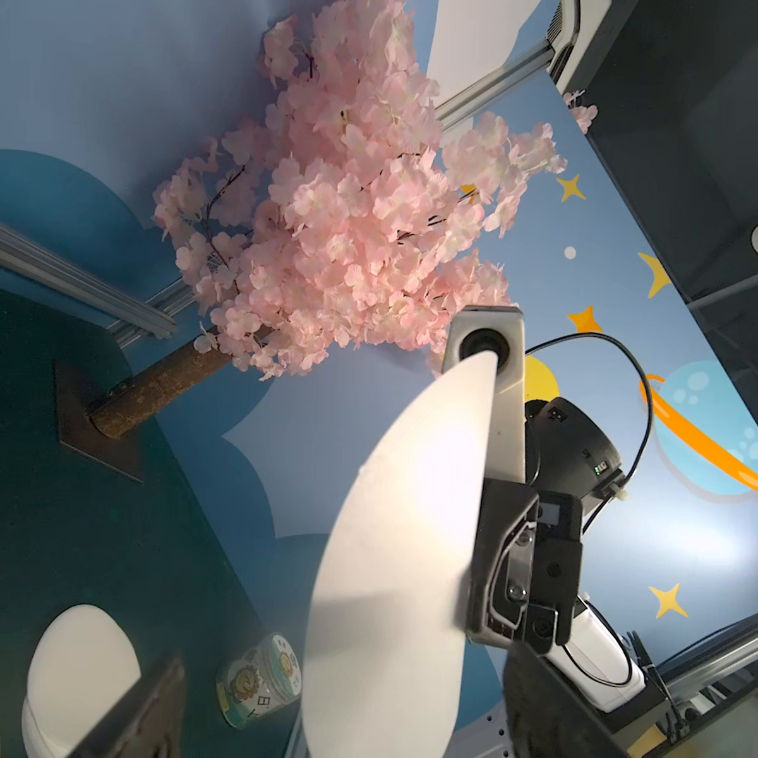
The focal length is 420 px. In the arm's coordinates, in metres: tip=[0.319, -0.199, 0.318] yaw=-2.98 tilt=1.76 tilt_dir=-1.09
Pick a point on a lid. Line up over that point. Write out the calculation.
Lid: pixel (86, 664)
Where the gripper would land: (347, 645)
Error right in the picture ≈ 0.045 m (as if seen from straight overhead; perspective puts the point's pixel left of the landing spot)
Error up in the picture ≈ 0.274 m (as if seen from straight overhead; perspective puts the point's pixel below the landing spot)
Picture right, in the arm's axes = (cos(yaw), sin(yaw)) = (cos(-2.98), sin(-2.98)) = (-0.987, -0.161)
Picture up, in the arm's axes = (-sin(yaw), cos(yaw)) = (0.161, -0.987)
Move = error right * picture right + error up * picture up = 0.045 * (-0.987, -0.161) + 0.274 * (0.161, -0.987) = (0.000, -0.278) m
Goal = tip + move = (0.319, -0.199) + (0.000, -0.278) = (0.319, -0.477) m
Distance to move = sqrt(0.000^2 + (-0.278)^2) = 0.278 m
Lined up before moving (within 0.02 m)? 0.278 >= 0.02, so no
